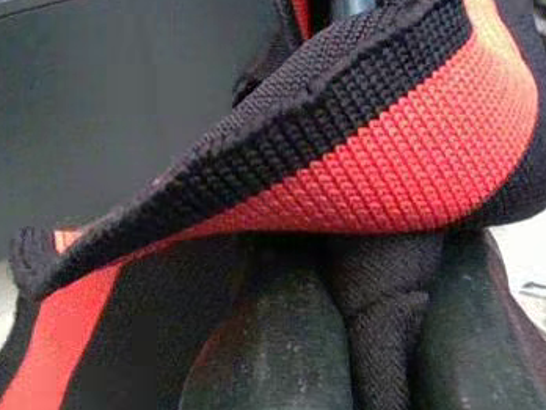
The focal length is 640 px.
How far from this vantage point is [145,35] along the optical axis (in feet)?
2.301

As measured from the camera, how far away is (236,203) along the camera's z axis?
2.46 inches

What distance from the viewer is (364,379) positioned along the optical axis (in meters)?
0.065

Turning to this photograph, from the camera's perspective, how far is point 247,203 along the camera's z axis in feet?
0.204

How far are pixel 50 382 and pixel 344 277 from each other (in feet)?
0.257

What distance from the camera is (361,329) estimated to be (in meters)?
0.066

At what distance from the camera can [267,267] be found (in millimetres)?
71

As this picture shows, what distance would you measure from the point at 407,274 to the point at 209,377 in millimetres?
23

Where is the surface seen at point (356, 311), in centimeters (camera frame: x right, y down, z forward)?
(0.9, 1.1, 6.7)

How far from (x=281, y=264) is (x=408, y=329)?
0.051 feet

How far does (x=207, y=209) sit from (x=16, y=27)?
640 millimetres

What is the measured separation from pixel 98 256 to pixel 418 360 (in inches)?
1.42

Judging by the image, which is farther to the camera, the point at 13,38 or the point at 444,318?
the point at 13,38

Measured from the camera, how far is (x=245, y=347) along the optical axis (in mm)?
62

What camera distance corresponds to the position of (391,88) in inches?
2.39

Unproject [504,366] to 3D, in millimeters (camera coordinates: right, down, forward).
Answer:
(22, 15, 59)

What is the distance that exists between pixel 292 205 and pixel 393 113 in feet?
0.044

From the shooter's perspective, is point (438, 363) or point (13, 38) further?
point (13, 38)

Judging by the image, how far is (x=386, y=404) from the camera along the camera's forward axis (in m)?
0.063

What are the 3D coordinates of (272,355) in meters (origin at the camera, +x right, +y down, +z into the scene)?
(0.000, 0.014, 0.061)
